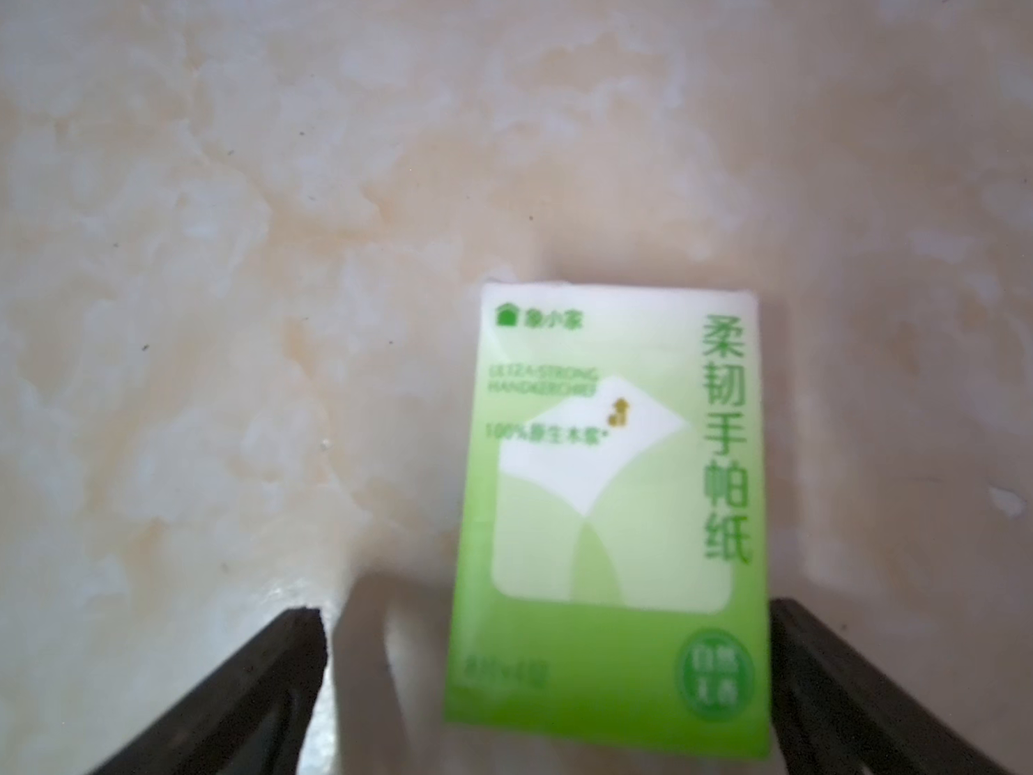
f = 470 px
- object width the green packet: 0.049 m
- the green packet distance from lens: 0.073 m
